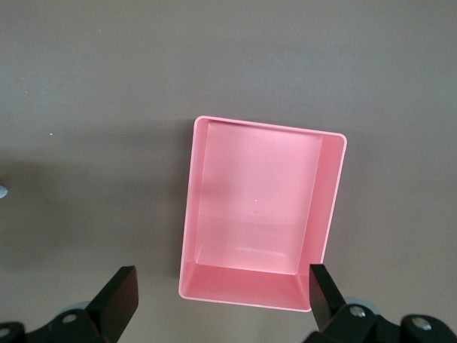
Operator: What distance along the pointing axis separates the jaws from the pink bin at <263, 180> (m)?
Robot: about 0.403 meters
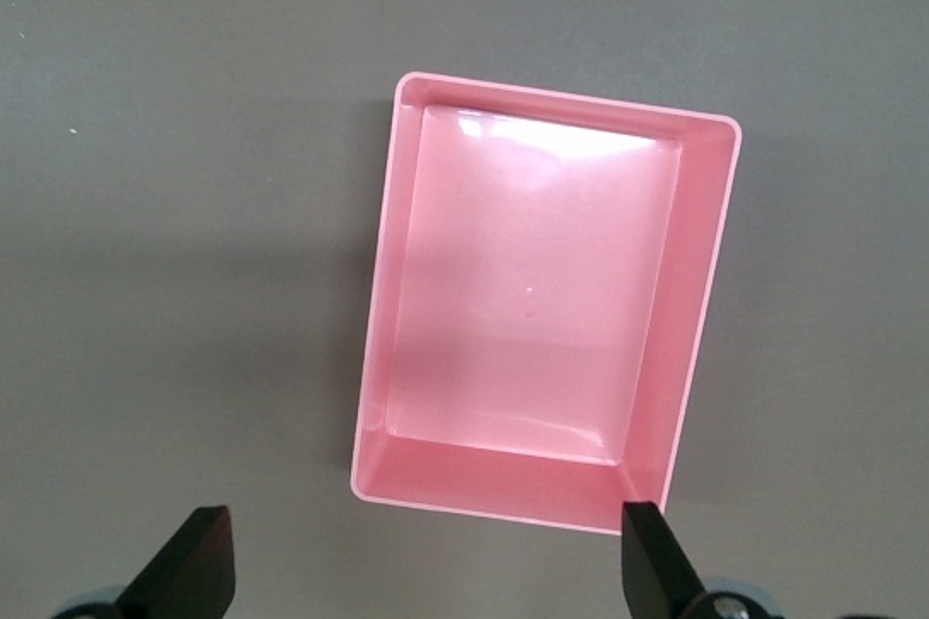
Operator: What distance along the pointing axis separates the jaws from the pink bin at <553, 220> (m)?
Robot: about 0.405 meters
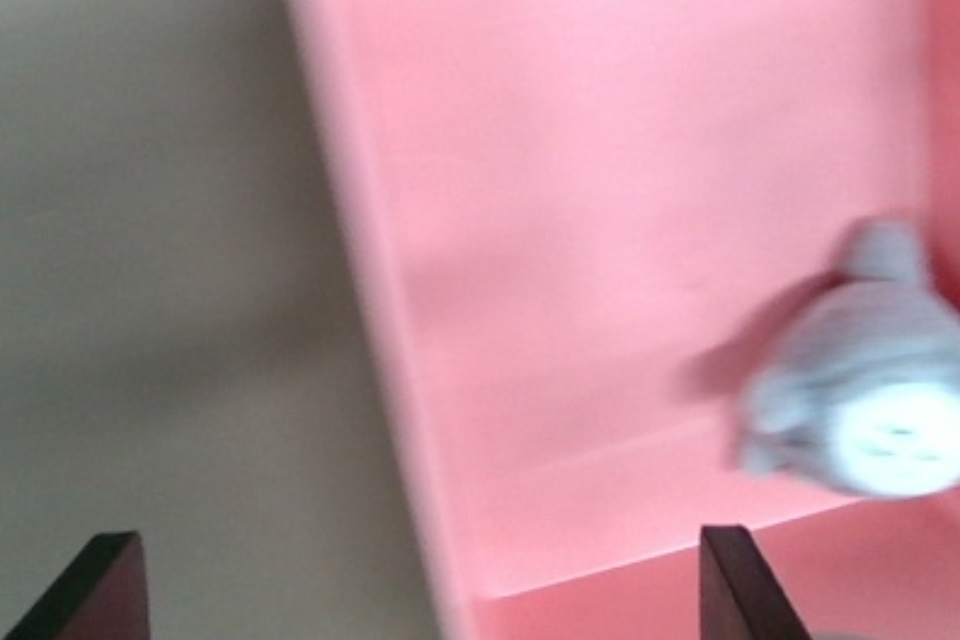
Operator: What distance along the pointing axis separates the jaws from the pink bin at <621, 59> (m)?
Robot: about 0.198 meters
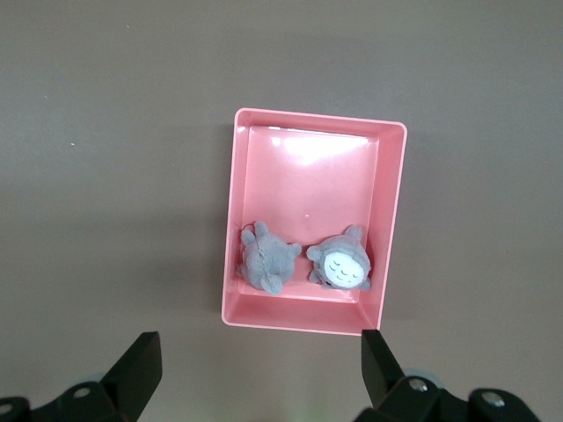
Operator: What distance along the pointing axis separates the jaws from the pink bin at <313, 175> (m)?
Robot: about 0.423 meters
